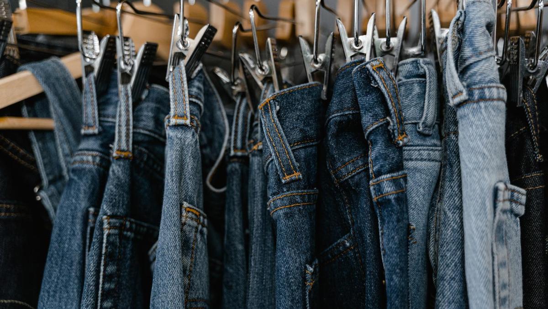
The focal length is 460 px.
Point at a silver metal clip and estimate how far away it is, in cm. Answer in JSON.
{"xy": [318, 63], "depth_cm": 33.8}
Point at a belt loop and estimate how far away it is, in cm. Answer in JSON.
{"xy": [389, 98], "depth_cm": 28.1}
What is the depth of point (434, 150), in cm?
29.1
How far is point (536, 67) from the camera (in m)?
0.306
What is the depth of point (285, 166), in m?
0.295
